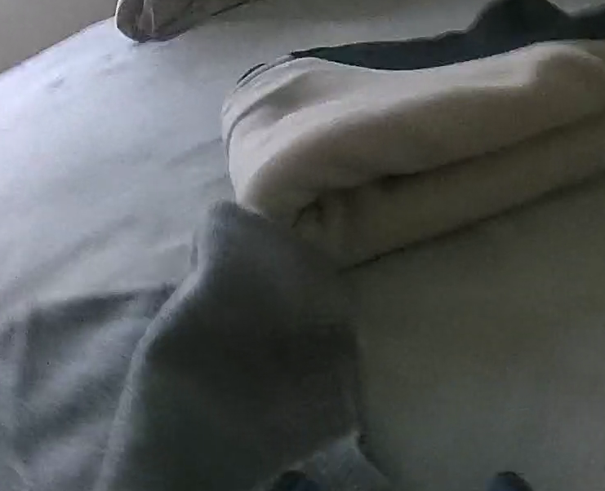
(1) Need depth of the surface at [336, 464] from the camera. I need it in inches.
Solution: 6.0 inches, roughly.
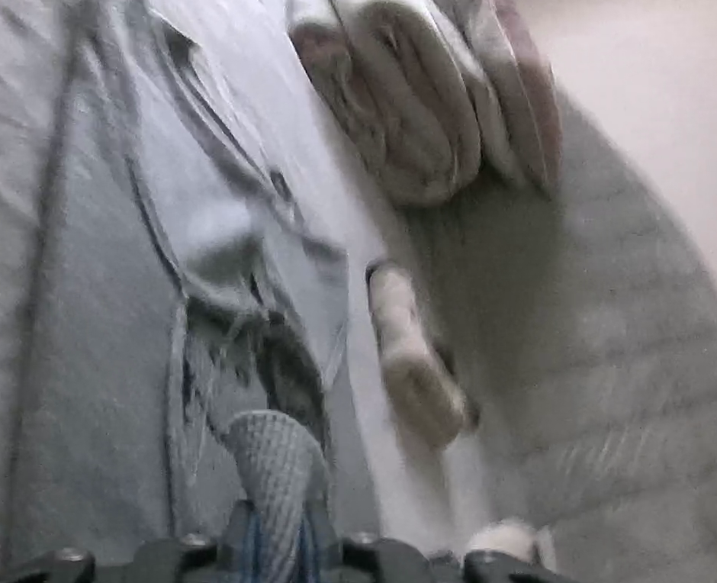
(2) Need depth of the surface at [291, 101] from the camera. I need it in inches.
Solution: 27.9 inches, roughly.
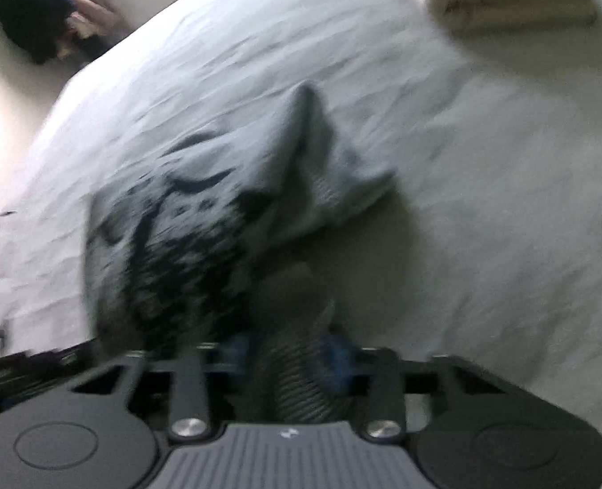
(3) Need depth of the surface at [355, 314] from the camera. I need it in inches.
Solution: 5.8 inches, roughly.
